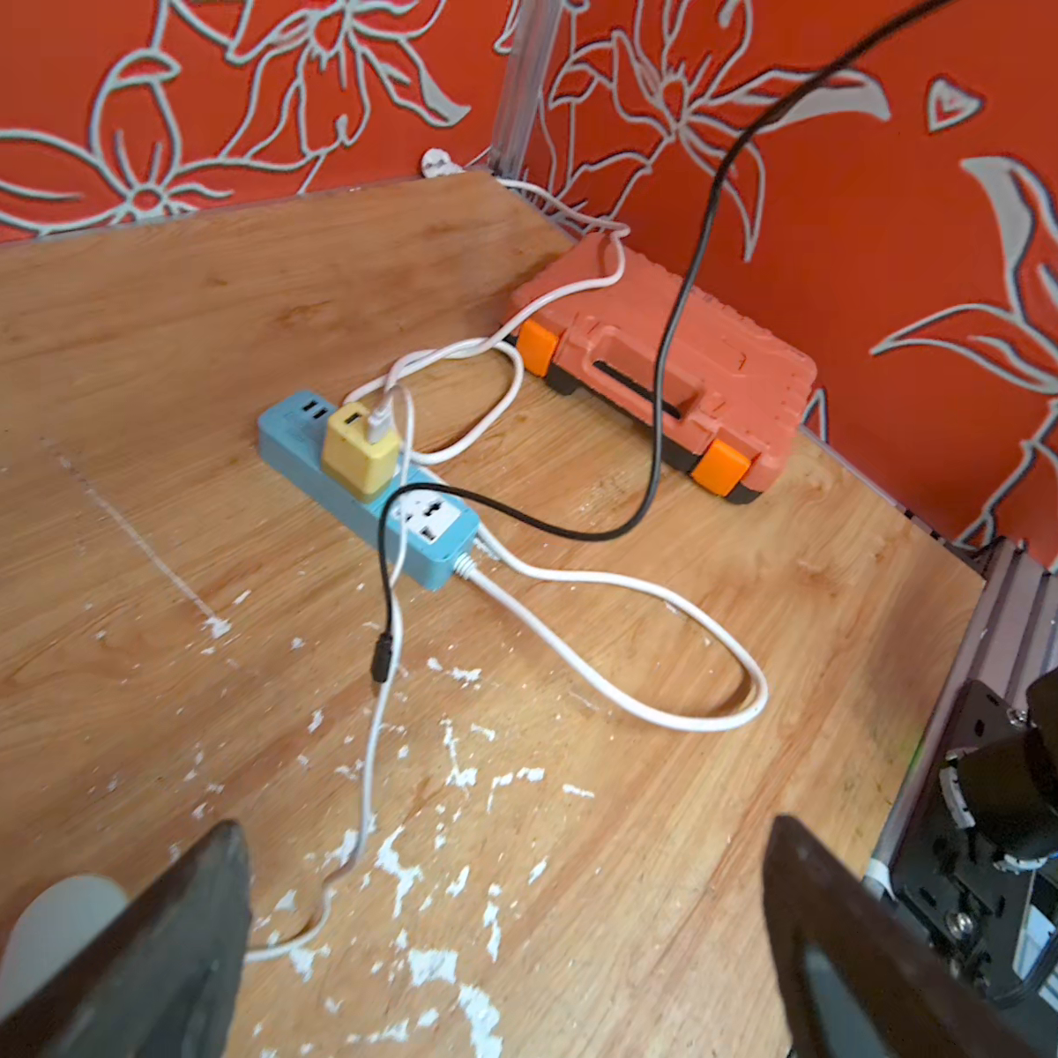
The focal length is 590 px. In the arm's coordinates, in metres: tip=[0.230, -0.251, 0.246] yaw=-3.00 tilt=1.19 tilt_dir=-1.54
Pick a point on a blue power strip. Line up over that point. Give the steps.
Blue power strip: at (442, 523)
Spot straight below the gripper: (369, 978)
Error right in the image ≈ 0.013 m
Error up in the image ≈ 0.220 m
Image right, in the arm's axes = (cos(yaw), sin(yaw)) = (cos(-3.00), sin(-3.00)) = (-0.990, -0.141)
Image up, in the arm's axes = (-sin(yaw), cos(yaw)) = (0.141, -0.990)
Move = error right × image right + error up × image up = 0.013 × (-0.990, -0.141) + 0.220 × (0.141, -0.990) = (0.018, -0.220) m
New position = tip + move = (0.230, -0.251) + (0.018, -0.220) = (0.248, -0.471) m
Length of the move = √(0.018² + (-0.220)²) = 0.221 m
Lined up before moving (within 0.02 m)? 0.221 ≥ 0.02, so no
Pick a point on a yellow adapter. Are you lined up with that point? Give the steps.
Yellow adapter: at (360, 460)
Spot straight below the gripper: (369, 978)
Error right in the image ≈ -0.043 m
Error up in the image ≈ 0.224 m
Image right, in the arm's axes = (cos(yaw), sin(yaw)) = (cos(-3.00), sin(-3.00)) = (-0.990, -0.141)
Image up, in the arm's axes = (-sin(yaw), cos(yaw)) = (0.141, -0.990)
Move = error right × image right + error up × image up = -0.043 × (-0.990, -0.141) + 0.224 × (0.141, -0.990) = (0.074, -0.216) m
New position = tip + move = (0.230, -0.251) + (0.074, -0.216) = (0.304, -0.467) m
Length of the move = √(0.074² + (-0.216)²) = 0.228 m
Lined up (within 0.02 m)? 0.228 ≥ 0.02, so no
